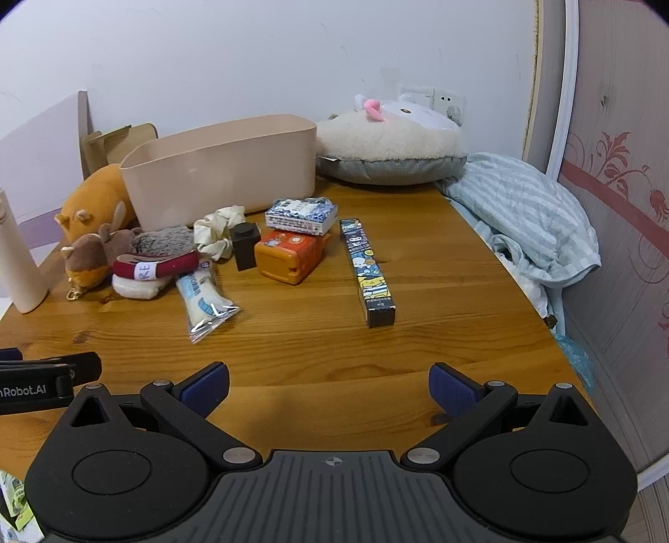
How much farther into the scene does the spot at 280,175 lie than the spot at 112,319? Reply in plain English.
How much farther the spot at 280,175 is than the spot at 112,319 from the camera: 13.3 cm.
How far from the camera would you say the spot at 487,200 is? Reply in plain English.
Along the camera's viewing axis, the spot at 487,200 is 48.5 cm out.
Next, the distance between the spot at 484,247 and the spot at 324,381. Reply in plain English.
The Euclidean distance from the spot at 484,247 to the spot at 324,381 measures 27.7 cm.
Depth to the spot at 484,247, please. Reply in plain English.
Seen from the camera, the spot at 484,247 lies at a depth of 37.0 cm.
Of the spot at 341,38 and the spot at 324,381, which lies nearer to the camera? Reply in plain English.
The spot at 341,38 and the spot at 324,381 differ in depth, and the closer of them is the spot at 324,381.
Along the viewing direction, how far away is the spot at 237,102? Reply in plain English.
The spot at 237,102 is at a depth of 59.1 cm.
